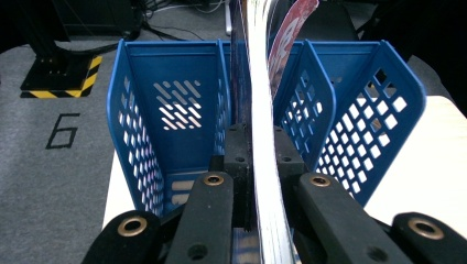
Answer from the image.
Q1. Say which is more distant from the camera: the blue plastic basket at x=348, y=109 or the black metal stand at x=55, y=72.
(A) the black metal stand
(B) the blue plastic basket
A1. (A) the black metal stand

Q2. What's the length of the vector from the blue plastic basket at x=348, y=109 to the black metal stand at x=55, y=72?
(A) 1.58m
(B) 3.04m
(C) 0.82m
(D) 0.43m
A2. (A) 1.58m

